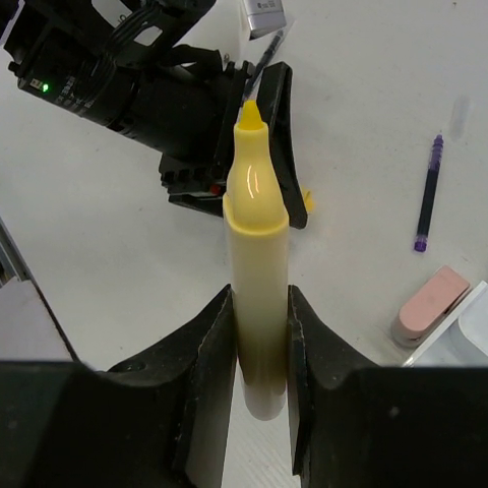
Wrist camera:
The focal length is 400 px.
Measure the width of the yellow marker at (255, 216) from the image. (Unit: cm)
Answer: 1.4 centimeters
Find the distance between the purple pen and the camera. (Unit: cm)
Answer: 35.6 centimeters
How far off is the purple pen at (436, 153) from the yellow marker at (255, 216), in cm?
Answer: 31.6 centimeters
